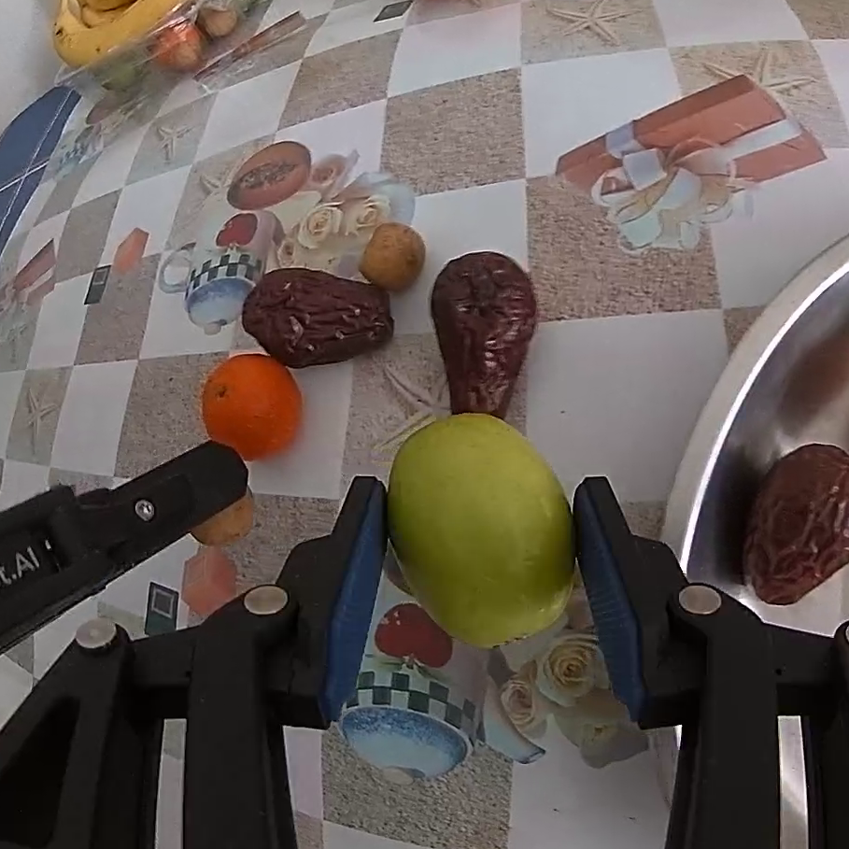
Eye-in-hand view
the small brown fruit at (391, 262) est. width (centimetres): 2
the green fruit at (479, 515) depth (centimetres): 11
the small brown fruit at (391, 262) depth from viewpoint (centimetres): 20
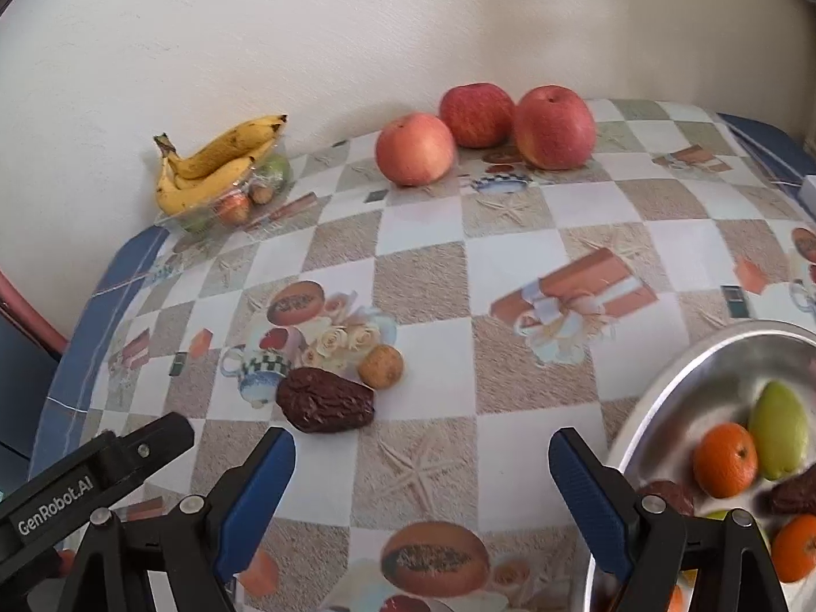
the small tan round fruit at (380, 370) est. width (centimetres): 2
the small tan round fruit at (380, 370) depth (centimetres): 19
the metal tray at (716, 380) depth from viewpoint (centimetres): 13
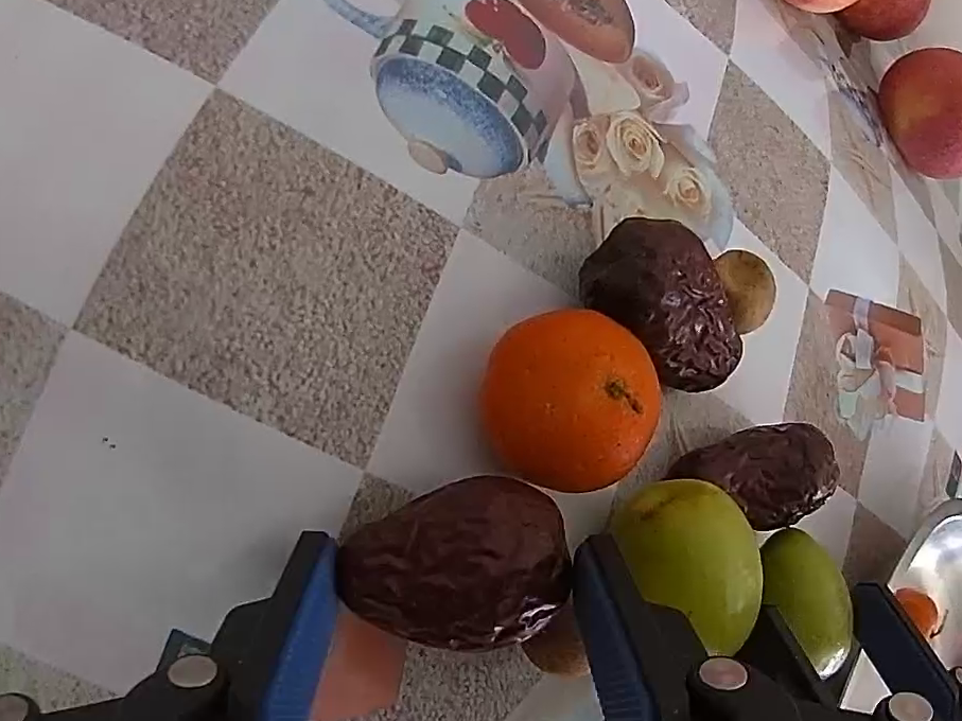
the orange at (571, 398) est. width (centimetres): 4
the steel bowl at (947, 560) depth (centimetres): 25
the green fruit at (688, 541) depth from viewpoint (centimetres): 13
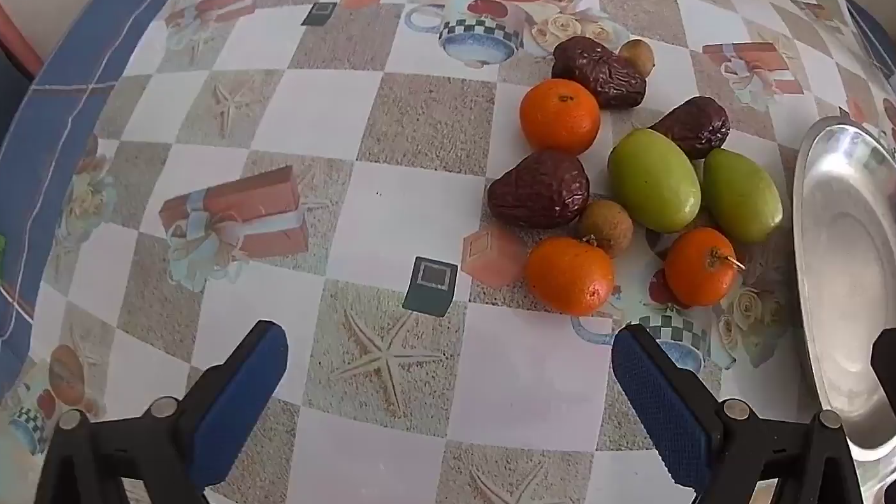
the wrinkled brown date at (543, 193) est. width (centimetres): 4
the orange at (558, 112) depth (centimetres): 17
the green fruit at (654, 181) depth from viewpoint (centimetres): 15
